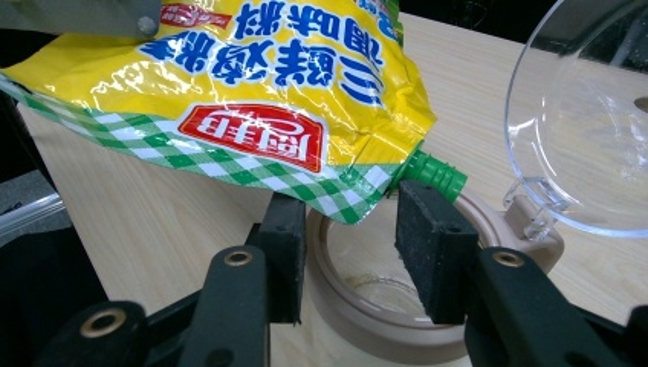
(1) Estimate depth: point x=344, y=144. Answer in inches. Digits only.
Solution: 4.1
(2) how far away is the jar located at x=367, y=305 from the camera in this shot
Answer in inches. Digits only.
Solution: 4.2
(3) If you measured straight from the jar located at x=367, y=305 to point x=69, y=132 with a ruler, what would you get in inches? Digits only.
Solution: 15.3
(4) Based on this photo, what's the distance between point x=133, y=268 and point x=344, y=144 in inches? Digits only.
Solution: 7.8
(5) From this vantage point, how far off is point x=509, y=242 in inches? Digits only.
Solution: 4.8
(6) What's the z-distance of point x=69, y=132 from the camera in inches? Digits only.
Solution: 13.9
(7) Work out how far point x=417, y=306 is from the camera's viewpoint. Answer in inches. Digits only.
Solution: 8.0
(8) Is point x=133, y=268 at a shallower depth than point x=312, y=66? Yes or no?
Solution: No
